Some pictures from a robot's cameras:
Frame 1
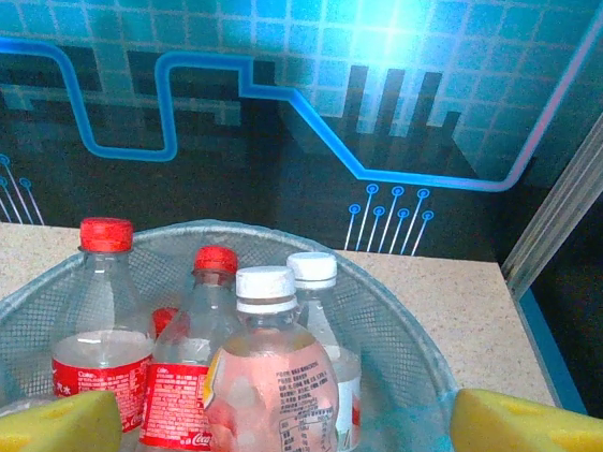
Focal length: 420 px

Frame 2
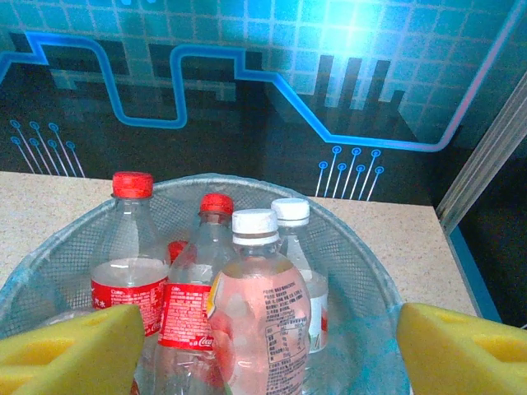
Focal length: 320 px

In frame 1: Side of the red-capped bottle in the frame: left.
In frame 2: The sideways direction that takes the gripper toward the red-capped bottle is left.
